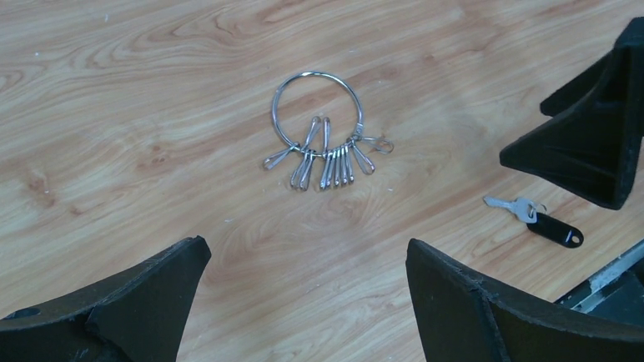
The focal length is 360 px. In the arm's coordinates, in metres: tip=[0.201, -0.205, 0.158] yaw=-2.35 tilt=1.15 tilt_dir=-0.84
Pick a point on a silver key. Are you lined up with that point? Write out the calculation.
Silver key: pixel (523, 208)
Where the gripper would land if it went straight down: (276, 272)
Gap right in the picture: about 0.232 m
Gap up in the picture: about 0.063 m
Picture right, in the arm's axes = (cos(yaw), sin(yaw)) = (cos(-2.35), sin(-2.35)) = (-0.703, -0.711)
Picture up, in the arm's axes = (-sin(yaw), cos(yaw)) = (0.711, -0.703)
Move = gap right * picture right + gap up * picture up = 0.232 * (-0.703, -0.711) + 0.063 * (0.711, -0.703) = (-0.118, -0.209) m
Target = tip + move = (0.201, -0.205) + (-0.118, -0.209) = (0.083, -0.414) m
Length of the move = sqrt((-0.118)^2 + (-0.209)^2) = 0.240 m
Lined up (within 0.02 m)? 0.240 >= 0.02, so no
